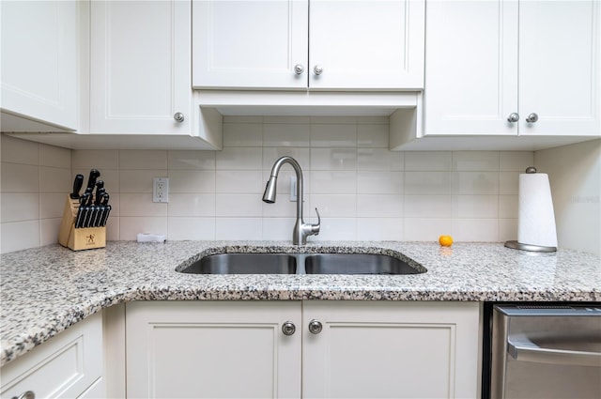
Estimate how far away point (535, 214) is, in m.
1.187
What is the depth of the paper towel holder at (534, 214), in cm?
120.8
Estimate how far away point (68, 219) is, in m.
1.192
